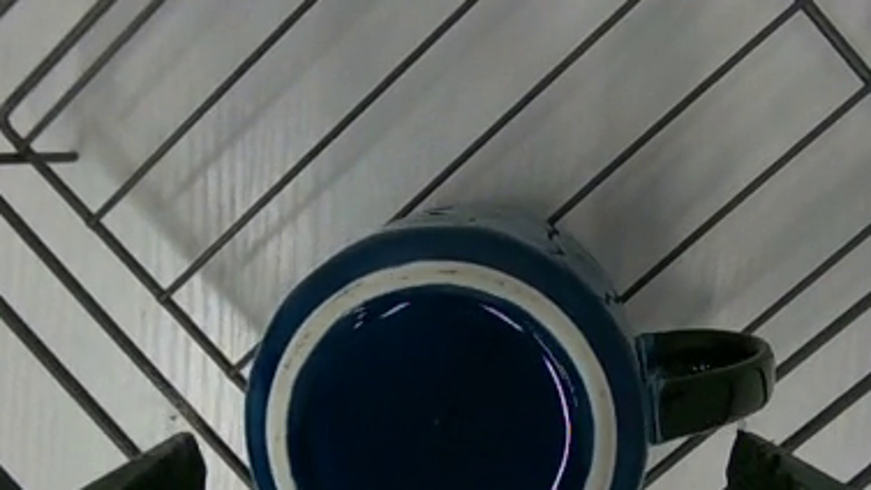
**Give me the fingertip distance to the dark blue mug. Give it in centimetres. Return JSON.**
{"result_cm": 3.0}

